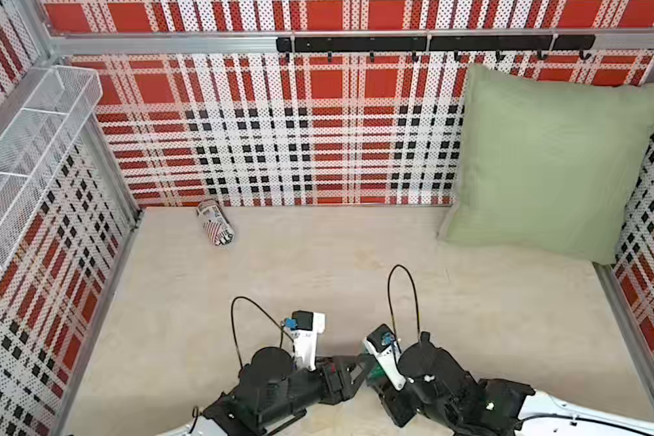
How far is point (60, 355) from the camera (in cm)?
96.7
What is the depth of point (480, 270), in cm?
112.1
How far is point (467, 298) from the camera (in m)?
1.071
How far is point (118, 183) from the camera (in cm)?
116.9
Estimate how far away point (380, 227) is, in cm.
120.5
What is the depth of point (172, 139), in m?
1.120
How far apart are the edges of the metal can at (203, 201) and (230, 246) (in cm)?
15.6
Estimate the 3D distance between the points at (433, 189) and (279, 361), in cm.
77.5
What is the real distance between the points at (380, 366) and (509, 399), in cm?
19.9
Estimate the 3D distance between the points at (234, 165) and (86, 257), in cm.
40.0
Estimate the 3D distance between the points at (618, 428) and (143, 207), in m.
1.167
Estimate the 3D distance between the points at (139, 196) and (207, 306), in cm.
38.7
